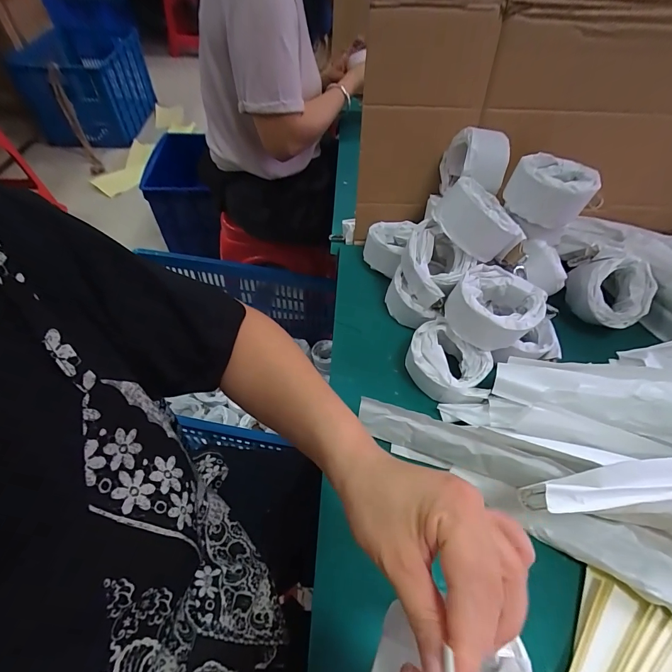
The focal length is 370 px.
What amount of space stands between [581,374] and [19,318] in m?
0.451

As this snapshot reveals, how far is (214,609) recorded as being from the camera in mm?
349

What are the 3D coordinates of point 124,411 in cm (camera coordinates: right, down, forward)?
(-12.4, 4.4, 21.4)

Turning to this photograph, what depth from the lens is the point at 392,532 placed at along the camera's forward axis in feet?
0.625

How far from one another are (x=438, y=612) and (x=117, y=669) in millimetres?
172

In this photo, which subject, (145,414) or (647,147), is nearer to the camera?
(145,414)

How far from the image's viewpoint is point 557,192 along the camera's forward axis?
43.1 cm

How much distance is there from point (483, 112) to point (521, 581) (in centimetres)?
56.0

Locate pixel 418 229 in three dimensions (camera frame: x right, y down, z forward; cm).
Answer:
(10.7, -13.8, 47.8)

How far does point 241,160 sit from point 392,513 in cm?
90.1

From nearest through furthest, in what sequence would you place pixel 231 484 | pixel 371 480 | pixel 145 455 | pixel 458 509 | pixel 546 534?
pixel 458 509, pixel 371 480, pixel 145 455, pixel 546 534, pixel 231 484

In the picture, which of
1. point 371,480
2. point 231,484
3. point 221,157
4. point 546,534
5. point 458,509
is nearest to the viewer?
point 458,509

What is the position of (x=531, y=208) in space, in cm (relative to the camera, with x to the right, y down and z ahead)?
(24.7, -16.1, 46.3)

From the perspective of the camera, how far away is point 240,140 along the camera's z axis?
865 millimetres

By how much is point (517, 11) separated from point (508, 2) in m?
0.025

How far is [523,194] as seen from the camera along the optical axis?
45.4cm

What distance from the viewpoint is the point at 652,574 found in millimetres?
325

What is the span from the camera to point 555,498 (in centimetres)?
27.5

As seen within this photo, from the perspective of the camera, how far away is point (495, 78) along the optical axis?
18.36 inches

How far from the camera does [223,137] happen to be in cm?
87.4

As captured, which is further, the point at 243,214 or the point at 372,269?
the point at 243,214

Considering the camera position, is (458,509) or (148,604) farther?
(148,604)

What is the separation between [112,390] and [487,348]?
15.25 inches
